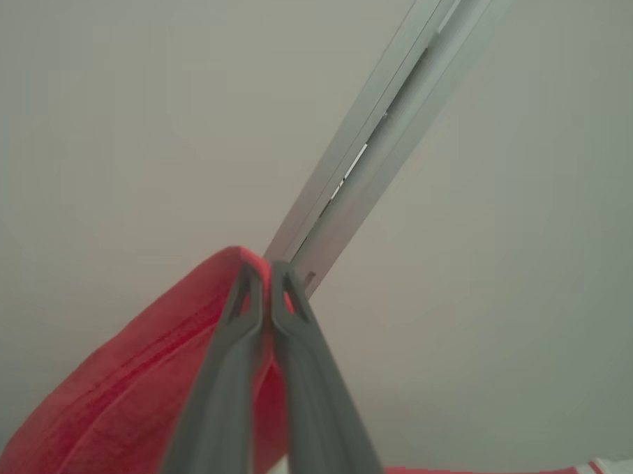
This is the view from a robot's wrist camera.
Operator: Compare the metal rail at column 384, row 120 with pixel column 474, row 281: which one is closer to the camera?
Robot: That would be the metal rail at column 384, row 120.
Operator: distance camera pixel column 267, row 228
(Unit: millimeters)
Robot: Maybe 307 millimeters.
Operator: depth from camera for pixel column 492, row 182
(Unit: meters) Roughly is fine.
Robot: 0.35 meters or so.
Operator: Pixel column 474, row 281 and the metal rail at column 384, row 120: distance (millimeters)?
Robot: About 211 millimeters, straight-line.
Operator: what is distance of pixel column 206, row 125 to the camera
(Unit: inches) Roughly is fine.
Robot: It's about 10 inches away.
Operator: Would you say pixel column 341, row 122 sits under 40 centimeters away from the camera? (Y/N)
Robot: Y.
